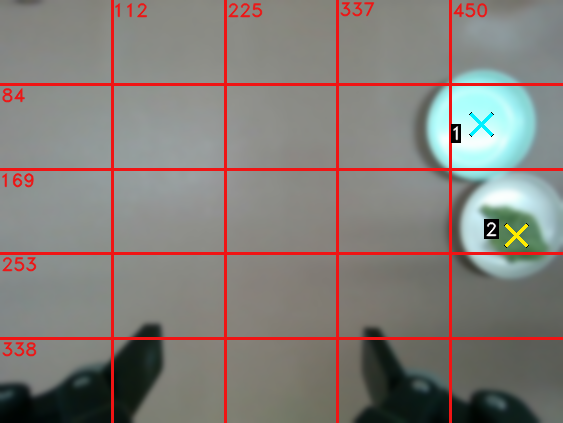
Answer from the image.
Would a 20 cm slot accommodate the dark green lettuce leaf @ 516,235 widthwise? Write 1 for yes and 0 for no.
1
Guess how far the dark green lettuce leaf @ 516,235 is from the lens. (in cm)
63.9
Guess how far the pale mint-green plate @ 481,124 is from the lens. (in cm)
64.4
